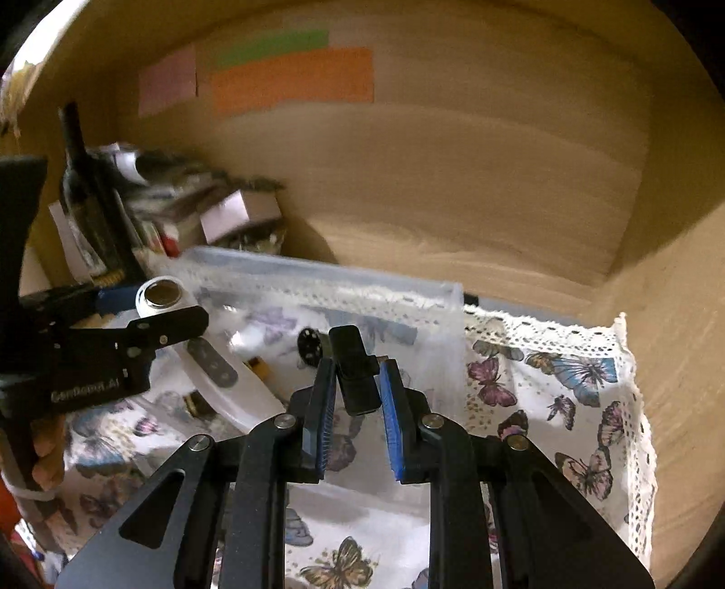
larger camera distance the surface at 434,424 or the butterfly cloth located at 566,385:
The butterfly cloth located at 566,385
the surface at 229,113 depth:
26.4 cm
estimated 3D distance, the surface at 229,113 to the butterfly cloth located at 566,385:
48.1 cm
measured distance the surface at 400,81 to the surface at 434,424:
28.2 cm
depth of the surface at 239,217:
27.3 cm
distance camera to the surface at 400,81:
20.7 cm
